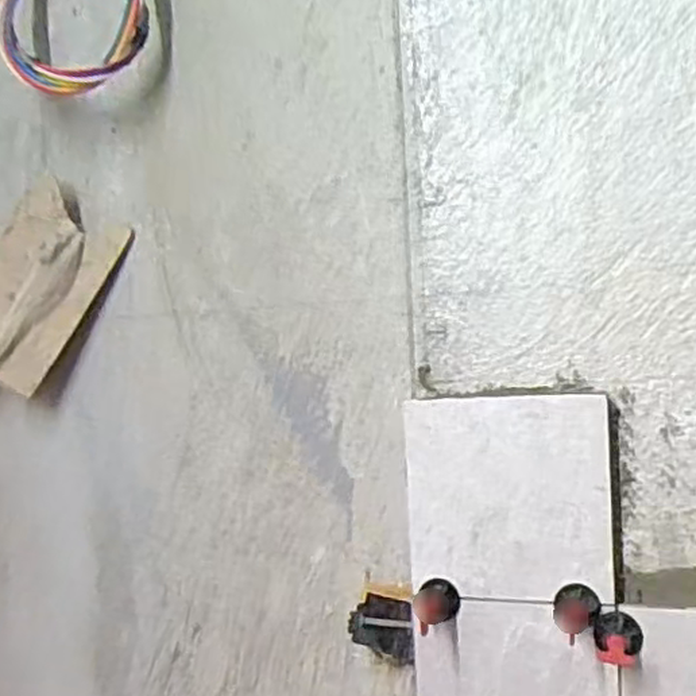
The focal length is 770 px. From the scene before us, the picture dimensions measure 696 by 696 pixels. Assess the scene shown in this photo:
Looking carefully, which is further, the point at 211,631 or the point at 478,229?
the point at 211,631

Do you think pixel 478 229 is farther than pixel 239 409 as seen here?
No

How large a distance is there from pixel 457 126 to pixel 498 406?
0.697 feet

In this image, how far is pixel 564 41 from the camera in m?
0.555

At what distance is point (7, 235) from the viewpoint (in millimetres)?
701

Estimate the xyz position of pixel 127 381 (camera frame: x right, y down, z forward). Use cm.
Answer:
(-19.1, 2.9, 68.5)

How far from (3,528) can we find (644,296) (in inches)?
24.14

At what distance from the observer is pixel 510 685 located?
0.545 m

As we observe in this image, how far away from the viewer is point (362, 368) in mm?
614

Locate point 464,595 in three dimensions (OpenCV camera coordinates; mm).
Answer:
(86, 184, 559)

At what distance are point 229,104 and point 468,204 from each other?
0.724 ft

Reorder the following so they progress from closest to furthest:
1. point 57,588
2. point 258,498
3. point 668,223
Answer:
point 668,223 < point 258,498 < point 57,588

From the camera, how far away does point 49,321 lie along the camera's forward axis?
2.238 ft

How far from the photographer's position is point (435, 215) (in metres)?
0.588

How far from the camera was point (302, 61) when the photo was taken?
0.629m

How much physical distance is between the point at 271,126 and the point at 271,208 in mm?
66

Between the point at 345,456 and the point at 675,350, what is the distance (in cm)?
26.3

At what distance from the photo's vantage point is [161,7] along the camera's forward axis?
2.201 ft

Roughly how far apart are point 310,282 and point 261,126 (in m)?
0.134

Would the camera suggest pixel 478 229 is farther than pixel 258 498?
No

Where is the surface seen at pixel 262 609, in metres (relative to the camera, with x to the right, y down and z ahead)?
(-0.072, 0.221, 0.647)

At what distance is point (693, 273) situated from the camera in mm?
522

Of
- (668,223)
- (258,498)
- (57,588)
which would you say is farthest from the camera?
(57,588)
